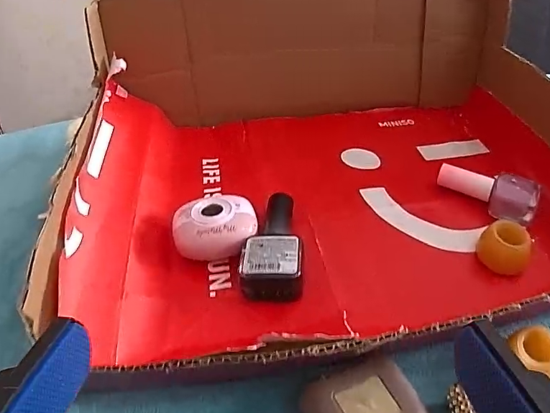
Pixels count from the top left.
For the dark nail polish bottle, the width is 0.032 metres.
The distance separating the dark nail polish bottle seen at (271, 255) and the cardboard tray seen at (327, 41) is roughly 0.217 metres.
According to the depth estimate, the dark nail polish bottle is 0.241 metres from the camera.
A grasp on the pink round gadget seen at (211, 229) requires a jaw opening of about 0.051 metres.
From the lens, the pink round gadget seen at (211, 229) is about 0.255 metres away.
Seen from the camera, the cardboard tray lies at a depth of 0.369 metres.
